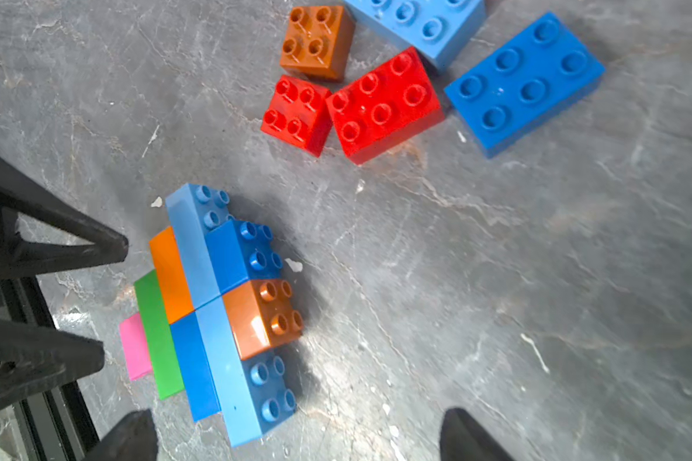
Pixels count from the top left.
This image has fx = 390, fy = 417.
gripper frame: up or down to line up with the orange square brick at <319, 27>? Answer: up
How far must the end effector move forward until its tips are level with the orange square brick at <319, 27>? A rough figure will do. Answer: 16 centimetres
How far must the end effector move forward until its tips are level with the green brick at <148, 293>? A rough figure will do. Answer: 12 centimetres
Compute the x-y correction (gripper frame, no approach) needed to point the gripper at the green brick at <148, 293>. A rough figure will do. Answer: left by 9 centimetres / down by 5 centimetres
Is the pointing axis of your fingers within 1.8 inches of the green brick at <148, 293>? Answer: no
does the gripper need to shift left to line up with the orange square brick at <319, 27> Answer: no
